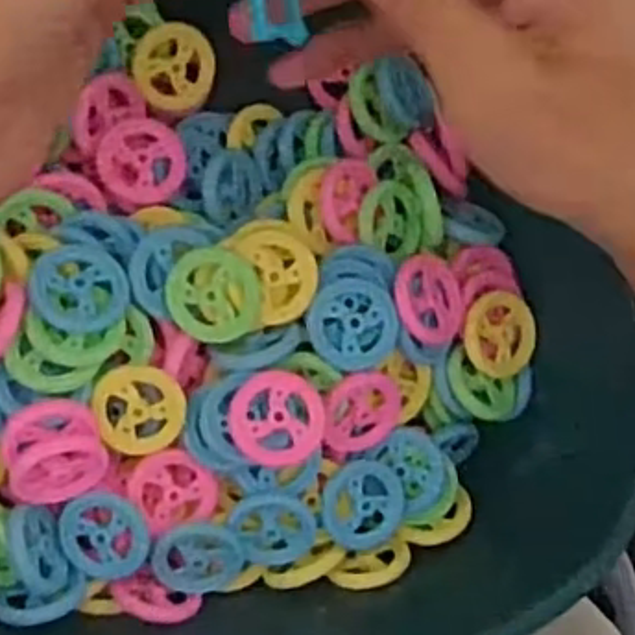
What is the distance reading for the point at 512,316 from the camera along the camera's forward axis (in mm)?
365

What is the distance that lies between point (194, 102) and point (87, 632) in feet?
0.610

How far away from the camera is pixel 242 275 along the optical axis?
32.3 centimetres

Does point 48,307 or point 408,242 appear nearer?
point 48,307

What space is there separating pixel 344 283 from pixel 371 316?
0.046 ft

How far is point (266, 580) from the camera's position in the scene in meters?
0.348

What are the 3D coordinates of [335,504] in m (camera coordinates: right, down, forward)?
(0.006, 0.062, 0.340)

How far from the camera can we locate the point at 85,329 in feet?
1.044

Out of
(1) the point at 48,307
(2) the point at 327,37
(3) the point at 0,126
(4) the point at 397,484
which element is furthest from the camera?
(4) the point at 397,484

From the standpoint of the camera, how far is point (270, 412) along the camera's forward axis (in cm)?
32.0

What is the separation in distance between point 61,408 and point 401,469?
114 millimetres

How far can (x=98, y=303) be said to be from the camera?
0.322 m

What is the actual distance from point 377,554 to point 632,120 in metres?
0.175

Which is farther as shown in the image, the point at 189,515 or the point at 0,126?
the point at 189,515

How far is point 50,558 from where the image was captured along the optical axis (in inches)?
12.81

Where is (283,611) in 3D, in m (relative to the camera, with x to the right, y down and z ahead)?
(-0.012, 0.100, 0.348)

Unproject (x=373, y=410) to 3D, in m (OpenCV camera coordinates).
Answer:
(0.019, 0.031, 0.348)

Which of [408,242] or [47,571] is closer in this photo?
[47,571]

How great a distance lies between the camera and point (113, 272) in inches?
12.84

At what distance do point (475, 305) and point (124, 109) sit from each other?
138 millimetres

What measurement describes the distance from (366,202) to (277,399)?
77mm

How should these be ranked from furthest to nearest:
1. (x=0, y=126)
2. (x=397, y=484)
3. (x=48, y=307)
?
(x=397, y=484) → (x=48, y=307) → (x=0, y=126)

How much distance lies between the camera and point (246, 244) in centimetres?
32.7
